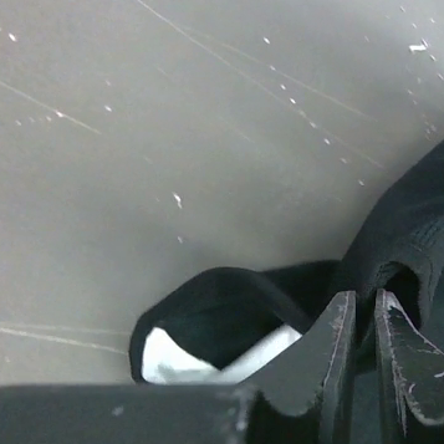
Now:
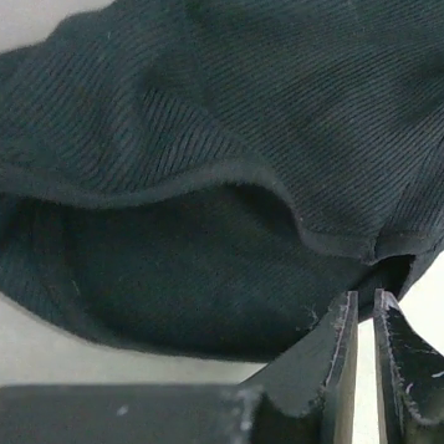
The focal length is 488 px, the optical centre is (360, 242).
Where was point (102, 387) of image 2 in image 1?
on the gripper
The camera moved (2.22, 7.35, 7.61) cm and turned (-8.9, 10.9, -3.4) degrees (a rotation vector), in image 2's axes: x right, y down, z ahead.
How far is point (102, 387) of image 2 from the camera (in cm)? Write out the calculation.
In image 1: it moves with the camera, so can't triangulate
Depth by eye ≈ 3.5 cm
